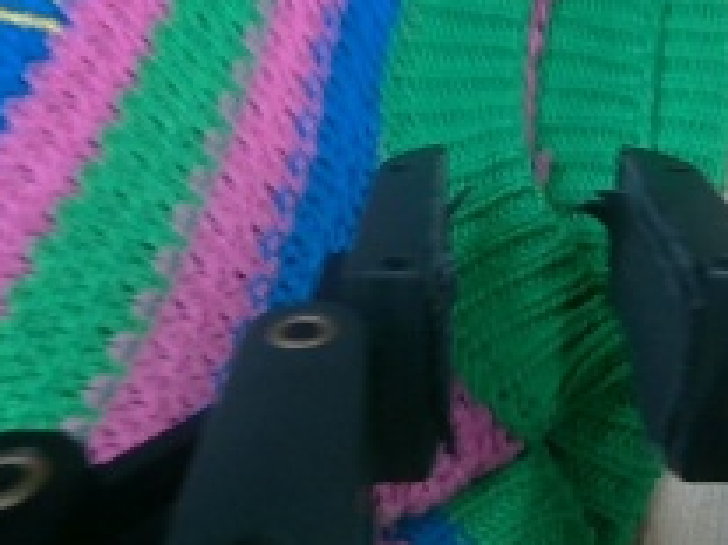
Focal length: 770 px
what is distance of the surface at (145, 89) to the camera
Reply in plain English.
The estimated depth of the surface at (145, 89) from the camera is 14.3 cm.
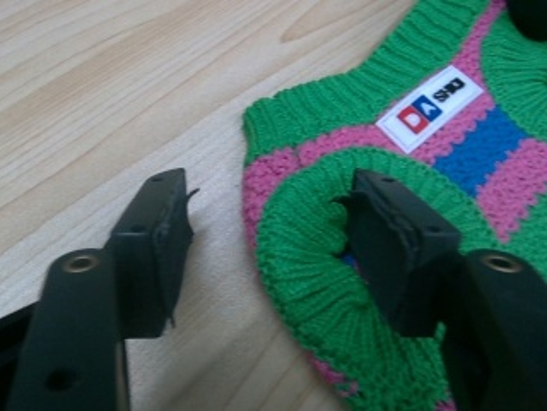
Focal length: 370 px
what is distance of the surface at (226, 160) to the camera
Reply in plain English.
The estimated depth of the surface at (226, 160) from the camera is 12.1 cm.
